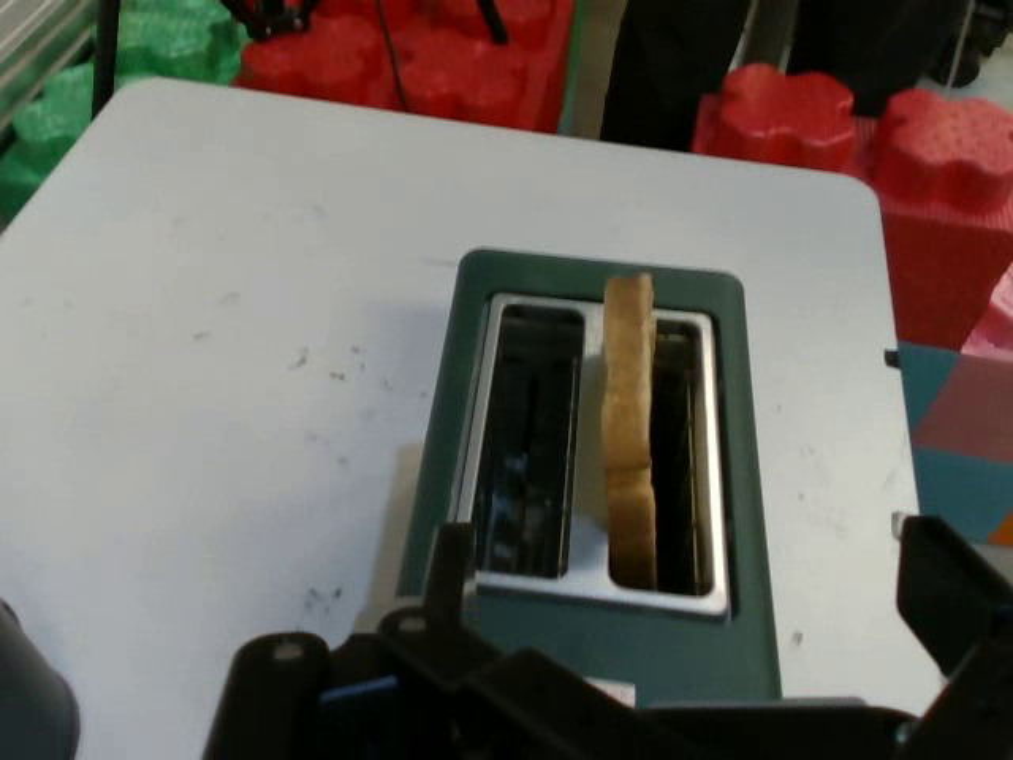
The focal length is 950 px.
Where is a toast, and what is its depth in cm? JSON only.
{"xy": [630, 328], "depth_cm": 32.1}
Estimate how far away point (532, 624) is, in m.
0.305
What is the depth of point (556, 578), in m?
0.321
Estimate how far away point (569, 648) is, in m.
0.300
